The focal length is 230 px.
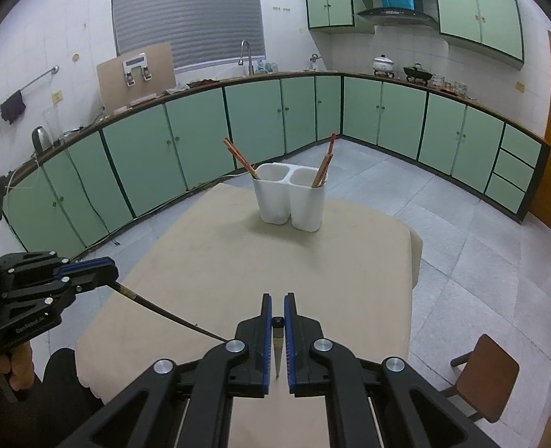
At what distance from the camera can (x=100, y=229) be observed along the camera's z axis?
128.0 centimetres

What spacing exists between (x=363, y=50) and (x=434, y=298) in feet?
9.051

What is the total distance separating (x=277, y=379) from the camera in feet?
0.903

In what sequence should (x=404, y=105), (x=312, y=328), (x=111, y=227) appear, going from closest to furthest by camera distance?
1. (x=312, y=328)
2. (x=111, y=227)
3. (x=404, y=105)

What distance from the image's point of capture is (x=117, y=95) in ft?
3.728

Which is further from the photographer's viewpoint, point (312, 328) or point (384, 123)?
point (384, 123)

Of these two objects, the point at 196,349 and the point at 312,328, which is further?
the point at 196,349

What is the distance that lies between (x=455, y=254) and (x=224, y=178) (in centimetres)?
172.7

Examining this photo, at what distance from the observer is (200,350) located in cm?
31.6

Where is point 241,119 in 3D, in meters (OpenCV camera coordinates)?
(-0.260, -0.799, 1.647)

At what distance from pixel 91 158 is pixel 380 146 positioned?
2.491 m

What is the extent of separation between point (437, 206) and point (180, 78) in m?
2.309

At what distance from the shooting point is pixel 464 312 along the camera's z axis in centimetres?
76.8

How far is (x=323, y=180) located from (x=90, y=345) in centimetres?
56.9

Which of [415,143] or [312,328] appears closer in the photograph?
[312,328]

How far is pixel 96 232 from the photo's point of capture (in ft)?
4.159

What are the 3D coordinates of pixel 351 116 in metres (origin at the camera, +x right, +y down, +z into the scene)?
(0.814, -1.182, 2.263)

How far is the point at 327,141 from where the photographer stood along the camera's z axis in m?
2.412

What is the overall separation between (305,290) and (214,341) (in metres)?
0.178

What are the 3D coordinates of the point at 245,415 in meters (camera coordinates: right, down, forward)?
(-0.042, 0.255, 0.234)

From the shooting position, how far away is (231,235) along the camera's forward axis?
52.4 centimetres

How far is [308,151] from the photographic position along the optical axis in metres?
2.220

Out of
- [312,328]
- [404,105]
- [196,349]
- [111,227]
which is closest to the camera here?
[312,328]
